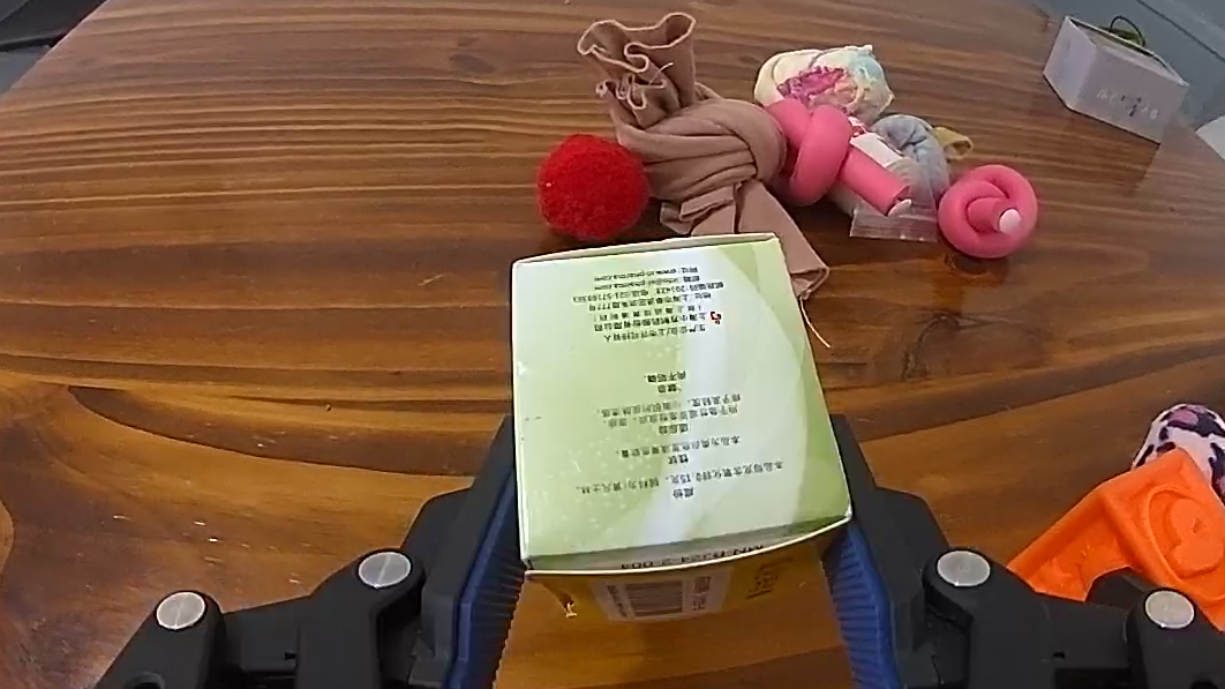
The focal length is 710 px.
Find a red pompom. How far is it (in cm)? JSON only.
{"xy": [590, 185], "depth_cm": 25.1}
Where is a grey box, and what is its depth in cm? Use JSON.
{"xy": [1102, 75], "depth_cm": 48.2}
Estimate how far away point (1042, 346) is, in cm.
26.8
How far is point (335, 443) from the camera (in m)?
0.182
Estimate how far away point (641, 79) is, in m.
0.264
